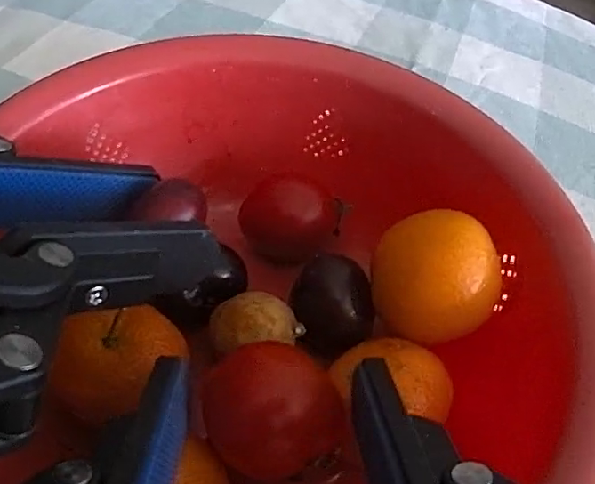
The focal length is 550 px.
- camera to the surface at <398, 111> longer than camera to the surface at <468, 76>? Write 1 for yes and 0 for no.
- 0
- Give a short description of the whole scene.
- A robot gripper with black and blue fingers is reaching into a red bowl with small drainage holes. The bowl holds orange citrus fruit, round red fruit, dark purple fruit and a small yellowish-brown one. It sits on a pale checked tablecloth.
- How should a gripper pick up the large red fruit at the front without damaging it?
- Gently, with a light squeeze
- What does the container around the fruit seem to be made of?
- Smooth plastic
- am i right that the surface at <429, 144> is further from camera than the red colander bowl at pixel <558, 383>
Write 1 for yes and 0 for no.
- 1
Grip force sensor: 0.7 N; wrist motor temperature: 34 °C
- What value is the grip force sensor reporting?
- The grip force sensor is reporting 0.7 N.
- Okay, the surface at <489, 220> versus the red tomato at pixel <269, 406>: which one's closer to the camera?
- The red tomato at pixel <269, 406> sits closer.
